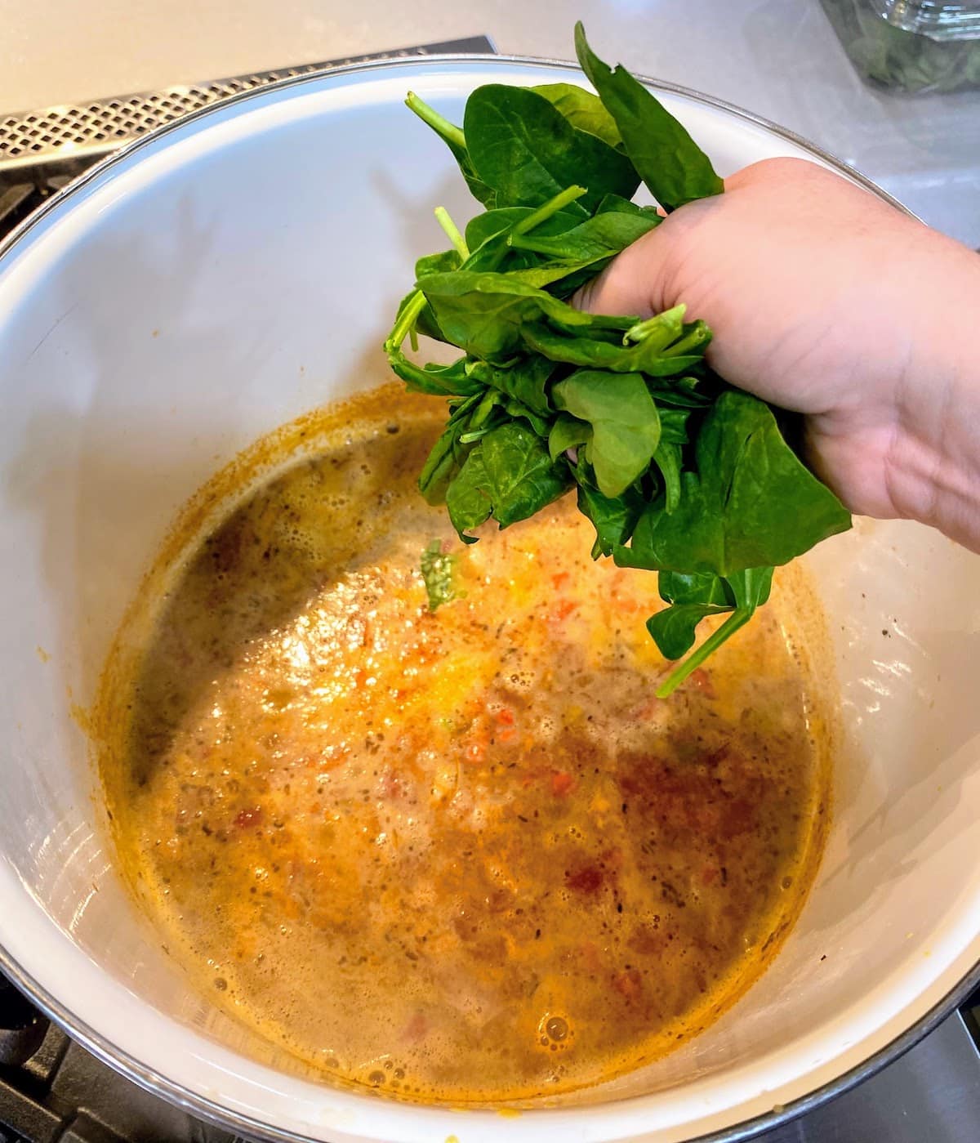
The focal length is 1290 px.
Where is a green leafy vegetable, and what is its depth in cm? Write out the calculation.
Location: (595, 368)
Edges: (481, 89), (710, 652)
Size in the image = √((710 − 481)² + (652 − 89)²) = 608 px
Actual size ≈ 15.0 cm
Distance from the camera = focal length × actual size / size in the image = 1290 × 15.0 / 608 = 31.8 cm
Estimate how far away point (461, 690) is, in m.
0.460
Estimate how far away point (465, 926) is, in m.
0.420
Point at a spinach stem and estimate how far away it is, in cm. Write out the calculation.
Location: (705, 650)
Edges: (657, 696), (753, 607)
Size in the image = √((753 − 657)² + (696 − 607)²) = 131 px
Actual size ≈ 3.7 cm
Distance from the camera = focal length × actual size / size in the image = 1290 × 3.7 / 131 = 36.4 cm
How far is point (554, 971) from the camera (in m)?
0.413
